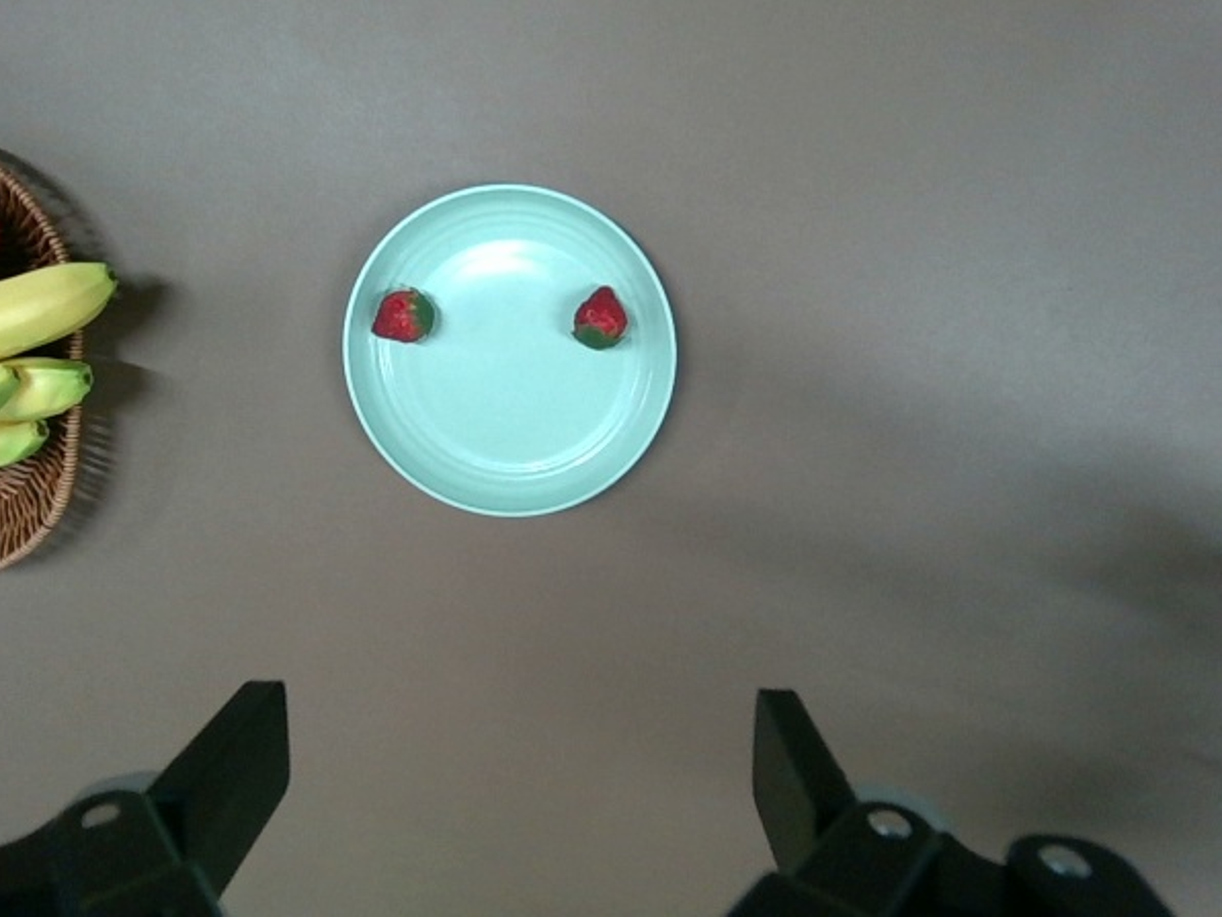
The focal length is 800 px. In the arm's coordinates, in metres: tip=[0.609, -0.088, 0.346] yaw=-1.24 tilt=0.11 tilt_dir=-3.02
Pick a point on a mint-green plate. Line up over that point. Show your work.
Mint-green plate: pixel (509, 419)
Going straight down, the gripper lands at: (568, 426)
Error right in the picture: about -0.037 m
Error up in the picture: about 0.005 m
Picture right, in the arm's axes = (cos(yaw), sin(yaw)) = (cos(-1.24), sin(-1.24)) = (0.325, -0.946)
Picture up, in the arm's axes = (-sin(yaw), cos(yaw)) = (0.946, 0.325)
Move = error right * picture right + error up * picture up = -0.037 * (0.325, -0.946) + 0.005 * (0.946, 0.325) = (-0.007, 0.037) m
Target = tip + move = (0.609, -0.088) + (-0.007, 0.037) = (0.602, -0.051) m
Length of the move = sqrt((-0.007)^2 + 0.037^2) = 0.038 m
Lined up to begin with (within 0.02 m)? 0.038 >= 0.02, so no
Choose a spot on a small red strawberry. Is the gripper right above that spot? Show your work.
Small red strawberry: pixel (599, 321)
Going straight down, the gripper lands at: (568, 426)
Error right in the picture: about 0.020 m
Error up in the picture: about 0.067 m
Picture right, in the arm's axes = (cos(yaw), sin(yaw)) = (cos(-1.24), sin(-1.24)) = (0.325, -0.946)
Picture up, in the arm's axes = (-sin(yaw), cos(yaw)) = (0.946, 0.325)
Move = error right * picture right + error up * picture up = 0.020 * (0.325, -0.946) + 0.067 * (0.946, 0.325) = (0.070, 0.003) m
Target = tip + move = (0.609, -0.088) + (0.070, 0.003) = (0.679, -0.085) m
Length of the move = sqrt(0.070^2 + 0.003^2) = 0.070 m
Lined up (within 0.02 m)? 0.070 >= 0.02, so no
